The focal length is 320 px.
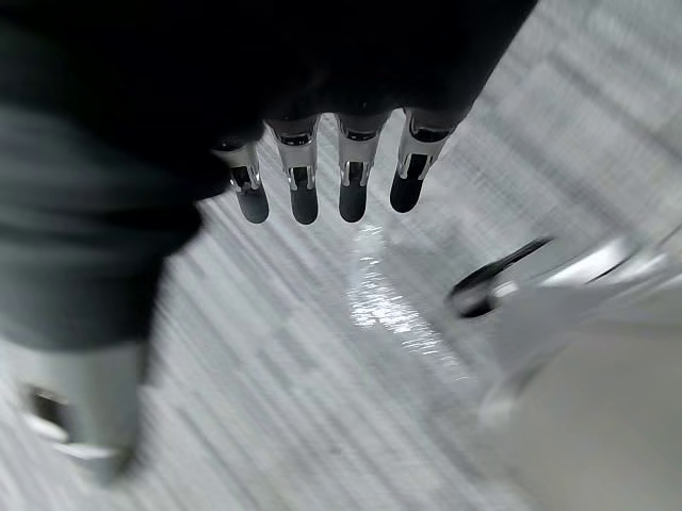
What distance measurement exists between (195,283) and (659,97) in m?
0.90

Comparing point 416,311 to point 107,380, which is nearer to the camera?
point 107,380

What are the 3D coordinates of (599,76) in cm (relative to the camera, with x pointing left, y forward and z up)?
(-42.0, 49.8, 30.3)

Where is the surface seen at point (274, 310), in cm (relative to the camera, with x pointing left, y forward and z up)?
(12.4, 68.9, -9.0)

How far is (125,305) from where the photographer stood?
15.2 cm

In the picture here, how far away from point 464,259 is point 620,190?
0.25 meters

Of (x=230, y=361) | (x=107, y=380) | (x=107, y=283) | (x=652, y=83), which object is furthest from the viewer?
(x=230, y=361)

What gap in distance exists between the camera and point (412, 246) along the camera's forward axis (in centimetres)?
59.6

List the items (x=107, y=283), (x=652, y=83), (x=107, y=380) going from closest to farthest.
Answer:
(x=107, y=283) < (x=107, y=380) < (x=652, y=83)

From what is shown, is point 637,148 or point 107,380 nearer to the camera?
point 107,380

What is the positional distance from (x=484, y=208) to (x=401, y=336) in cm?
27.5

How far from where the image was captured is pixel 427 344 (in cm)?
59.2

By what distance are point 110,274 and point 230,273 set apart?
1.971 feet

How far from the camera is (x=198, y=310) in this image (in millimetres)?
735

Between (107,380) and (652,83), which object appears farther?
(652,83)

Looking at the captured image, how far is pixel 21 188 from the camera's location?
8.9 cm

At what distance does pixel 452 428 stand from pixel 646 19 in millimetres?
735

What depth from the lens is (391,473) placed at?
0.62 meters

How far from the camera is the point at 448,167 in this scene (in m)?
0.57

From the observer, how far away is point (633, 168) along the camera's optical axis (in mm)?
492

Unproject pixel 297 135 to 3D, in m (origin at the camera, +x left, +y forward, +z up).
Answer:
(0.016, 0.153, 0.063)

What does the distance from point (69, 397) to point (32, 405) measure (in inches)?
1.32

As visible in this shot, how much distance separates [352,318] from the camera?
0.64 metres
